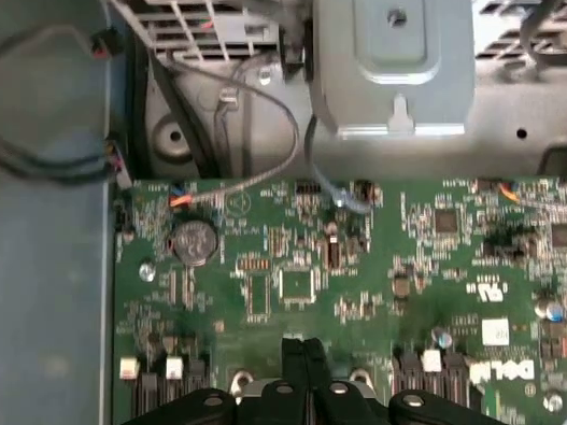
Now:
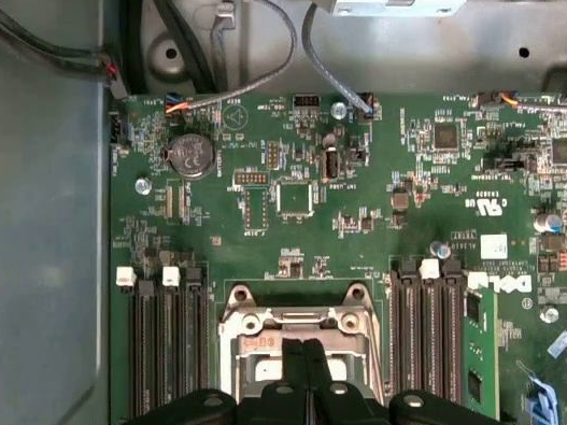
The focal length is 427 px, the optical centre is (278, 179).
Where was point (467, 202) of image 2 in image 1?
[468, 288]
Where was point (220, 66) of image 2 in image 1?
[223, 148]
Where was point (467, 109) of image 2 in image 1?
[467, 194]
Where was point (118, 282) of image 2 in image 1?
[122, 374]
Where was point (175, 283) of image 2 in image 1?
[178, 375]
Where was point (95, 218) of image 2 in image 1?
[99, 307]
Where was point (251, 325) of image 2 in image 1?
hidden
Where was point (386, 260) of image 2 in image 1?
[388, 346]
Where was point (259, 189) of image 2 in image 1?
[262, 275]
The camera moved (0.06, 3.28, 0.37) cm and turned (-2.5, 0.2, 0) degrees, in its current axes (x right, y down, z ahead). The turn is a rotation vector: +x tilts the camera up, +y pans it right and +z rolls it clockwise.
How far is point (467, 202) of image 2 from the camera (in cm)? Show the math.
In image 1: (468, 288)
Lens distortion: small
Corrected for the turn = (468, 288) rotated by (2.5, -0.2, 0) degrees = (464, 268)
Parallax in y = 268 - 202 = 66 px
Pixels from centre = 268 - 179 = 89 px
Depth = (focal length * move down - pixels from centre * move ahead) / parallax = (427 * 3.28 - 89 * 0.37) / 66 = (1400.56 - 32.93) / 66 = 1367.63 / 66 = 20.7 cm
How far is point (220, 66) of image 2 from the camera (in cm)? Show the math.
In image 1: (223, 148)
Lens distortion: small
Corrected for the turn = (223, 148) rotated by (2.5, -0.2, 0) degrees = (221, 129)
Parallax in y = 129 - 66 = 63 px
Pixels from centre = 129 - 179 = -50 px
Depth = (focal length * move down - pixels from centre * move ahead) / parallax = (427 * 3.28 - (-50) * 0.37) / 63 = (1400.56 - (-18.5)) / 63 = 1419.06 / 63 = 22.5 cm
